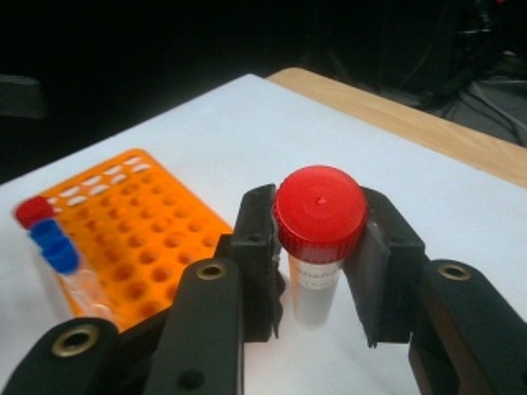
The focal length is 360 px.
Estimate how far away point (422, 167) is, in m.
0.389
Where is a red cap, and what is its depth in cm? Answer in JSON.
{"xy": [35, 209], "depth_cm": 22.0}
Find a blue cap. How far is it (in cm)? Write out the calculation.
Pixel: (60, 252)
Edge pixels: (49, 241), (77, 269)
Size in the image = √((77 - 49)² + (269 - 241)²) = 40 px
True size ≈ 2.2 cm
Depth = focal length · true size / size in the image = 360 · 2.2 / 40 = 19.8 cm
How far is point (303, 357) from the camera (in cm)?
25.3
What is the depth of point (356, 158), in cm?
41.4
